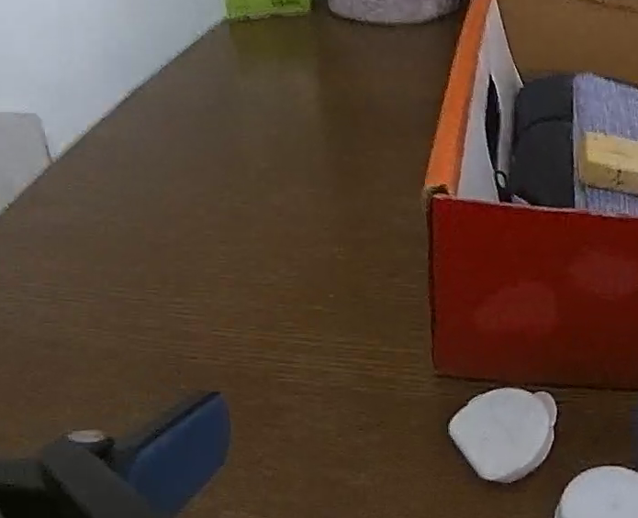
Operator: how far past point (612, 349) is point (3, 152), depth-wise
In centimeters, please. No need to be exact. Format: JSON
Robot: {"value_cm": 70}
Operator: Find the depth of the shaped lid located at (502, 433). In centimeters, please. No need to be exact. Format: JSON
Robot: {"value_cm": 19}
Operator: How far off is point (240, 2) from whoever took this picture in centimeters? No need to be exact. Format: JSON
Robot: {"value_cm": 55}
Operator: Depth of point (626, 251) from the viewer in centimeters? No need to be exact. Format: JSON
Robot: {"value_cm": 17}
